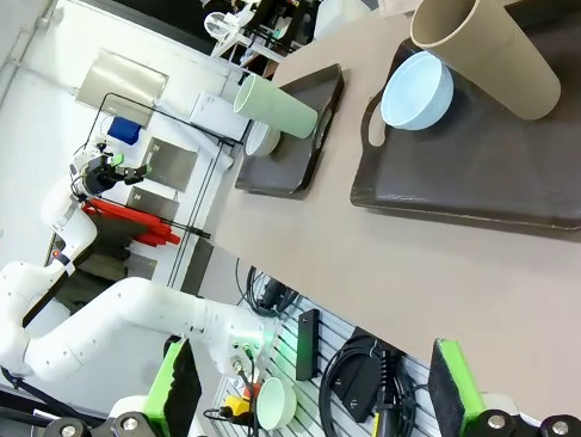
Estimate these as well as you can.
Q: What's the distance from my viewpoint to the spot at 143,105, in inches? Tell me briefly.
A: The camera sees the spot at 143,105 at a depth of 151.9 in.
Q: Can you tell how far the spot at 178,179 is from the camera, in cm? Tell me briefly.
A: Seen from the camera, the spot at 178,179 lies at a depth of 421.9 cm.
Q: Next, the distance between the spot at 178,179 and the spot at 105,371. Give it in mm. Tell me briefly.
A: The straight-line distance between the spot at 178,179 and the spot at 105,371 is 2110 mm.
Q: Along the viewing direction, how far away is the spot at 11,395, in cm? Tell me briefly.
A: From where the picture was taken, the spot at 11,395 is about 334.2 cm away.
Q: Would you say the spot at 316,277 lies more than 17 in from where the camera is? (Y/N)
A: Y
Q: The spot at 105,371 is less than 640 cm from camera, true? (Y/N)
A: Y
